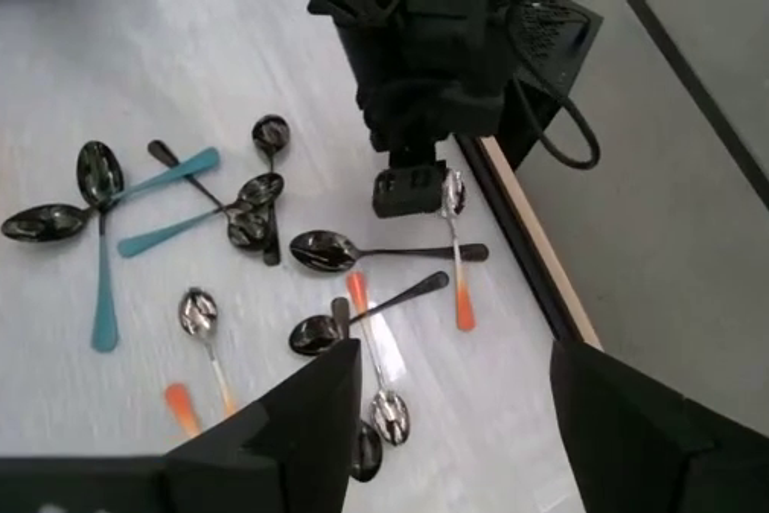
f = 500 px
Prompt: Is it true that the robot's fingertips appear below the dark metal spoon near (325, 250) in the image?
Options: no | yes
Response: yes

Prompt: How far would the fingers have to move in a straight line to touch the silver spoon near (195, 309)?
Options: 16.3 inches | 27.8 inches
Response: 16.3 inches

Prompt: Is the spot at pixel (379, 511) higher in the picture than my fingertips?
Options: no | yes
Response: no

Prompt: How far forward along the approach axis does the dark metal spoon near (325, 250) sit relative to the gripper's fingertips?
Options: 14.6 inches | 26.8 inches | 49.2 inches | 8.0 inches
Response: 14.6 inches

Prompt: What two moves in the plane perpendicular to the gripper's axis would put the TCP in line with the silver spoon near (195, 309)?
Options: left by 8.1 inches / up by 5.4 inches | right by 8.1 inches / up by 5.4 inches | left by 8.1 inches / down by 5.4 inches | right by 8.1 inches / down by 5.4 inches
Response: left by 8.1 inches / down by 5.4 inches

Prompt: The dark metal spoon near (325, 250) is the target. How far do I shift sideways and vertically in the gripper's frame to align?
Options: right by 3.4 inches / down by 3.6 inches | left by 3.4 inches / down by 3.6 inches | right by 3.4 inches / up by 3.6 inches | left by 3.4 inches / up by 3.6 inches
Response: left by 3.4 inches / down by 3.6 inches

